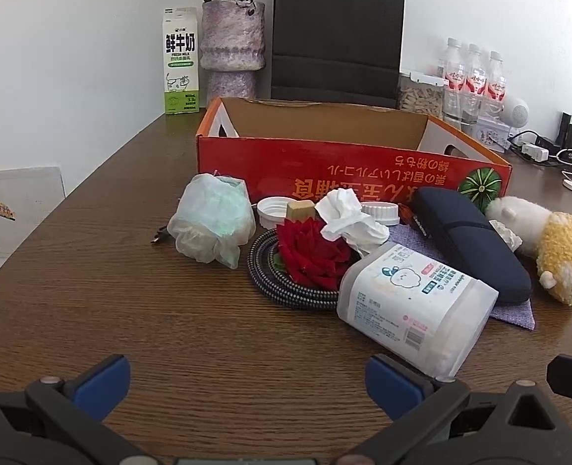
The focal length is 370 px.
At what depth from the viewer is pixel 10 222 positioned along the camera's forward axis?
956mm

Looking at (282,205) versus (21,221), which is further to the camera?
(21,221)

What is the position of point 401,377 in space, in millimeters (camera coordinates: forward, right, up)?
(108, 38, -45)

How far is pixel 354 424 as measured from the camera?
6.52 inches

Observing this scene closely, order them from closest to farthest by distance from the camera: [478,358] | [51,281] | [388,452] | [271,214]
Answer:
[388,452] < [478,358] < [51,281] < [271,214]

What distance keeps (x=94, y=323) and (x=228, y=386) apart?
0.100 m

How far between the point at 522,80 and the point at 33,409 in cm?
108.2

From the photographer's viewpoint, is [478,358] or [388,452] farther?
[478,358]

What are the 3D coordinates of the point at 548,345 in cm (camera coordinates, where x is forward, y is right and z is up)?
(21.7, 20.0, -7.8)

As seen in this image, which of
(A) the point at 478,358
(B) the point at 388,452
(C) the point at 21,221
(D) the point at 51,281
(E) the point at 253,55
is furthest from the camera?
(C) the point at 21,221

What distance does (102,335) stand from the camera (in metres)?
0.201

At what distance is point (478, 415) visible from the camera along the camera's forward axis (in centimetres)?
8.2

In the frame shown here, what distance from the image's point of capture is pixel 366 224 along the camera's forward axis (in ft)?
0.799

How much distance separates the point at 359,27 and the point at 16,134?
927 millimetres

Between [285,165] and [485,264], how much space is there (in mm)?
188

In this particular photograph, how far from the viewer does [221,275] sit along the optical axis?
0.263 m

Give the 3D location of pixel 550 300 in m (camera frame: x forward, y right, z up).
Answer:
(0.265, 0.240, -0.053)

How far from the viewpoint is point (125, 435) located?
0.146 meters

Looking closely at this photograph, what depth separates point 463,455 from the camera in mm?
56

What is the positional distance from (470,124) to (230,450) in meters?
0.745

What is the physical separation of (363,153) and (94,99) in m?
0.769

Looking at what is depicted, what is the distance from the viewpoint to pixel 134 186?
1.295ft

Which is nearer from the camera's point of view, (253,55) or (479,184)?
(479,184)
